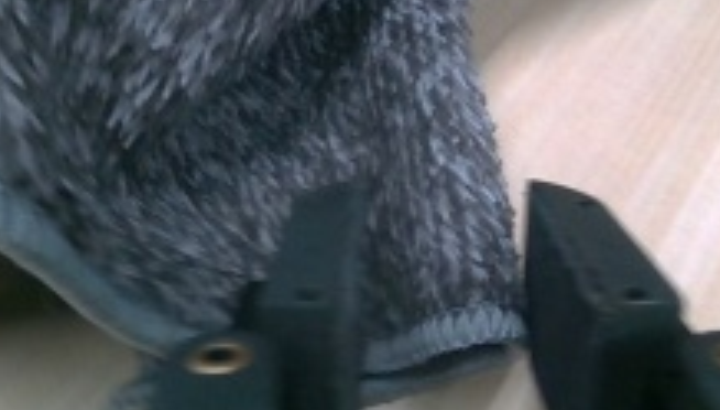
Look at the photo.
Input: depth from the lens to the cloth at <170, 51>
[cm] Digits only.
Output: 9.6
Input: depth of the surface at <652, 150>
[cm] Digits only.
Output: 13.8
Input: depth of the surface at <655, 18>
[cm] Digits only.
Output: 15.9
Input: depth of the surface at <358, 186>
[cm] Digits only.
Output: 9.8
